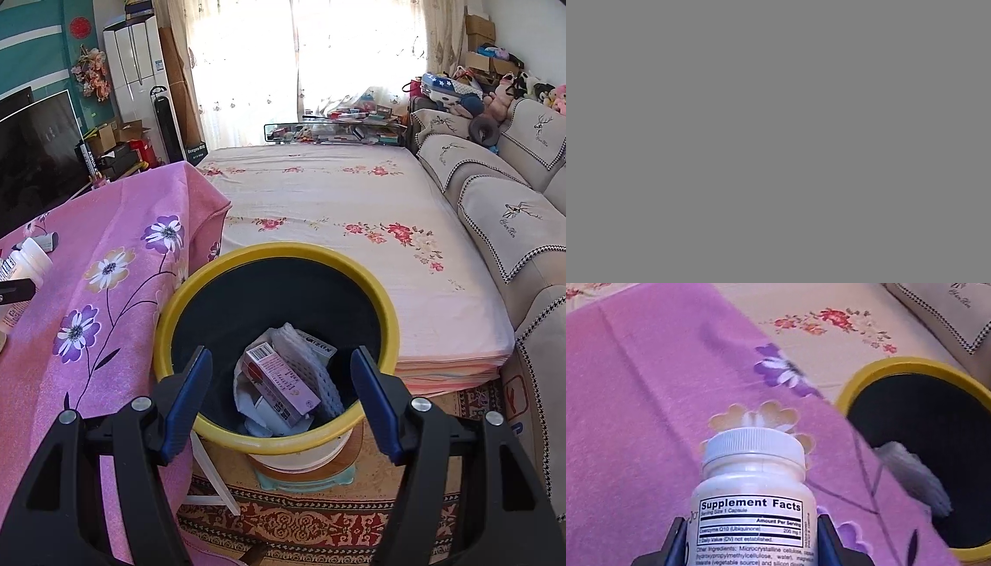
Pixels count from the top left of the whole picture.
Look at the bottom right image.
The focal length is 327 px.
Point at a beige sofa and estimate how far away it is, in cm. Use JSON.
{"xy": [989, 284], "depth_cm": 83.5}
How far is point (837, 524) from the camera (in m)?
0.19
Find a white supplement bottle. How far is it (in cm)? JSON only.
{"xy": [750, 560], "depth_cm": 8.8}
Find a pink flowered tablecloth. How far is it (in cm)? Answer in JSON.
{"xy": [602, 374], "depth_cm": 25.9}
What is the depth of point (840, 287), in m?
1.31
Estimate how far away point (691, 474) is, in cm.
20.8
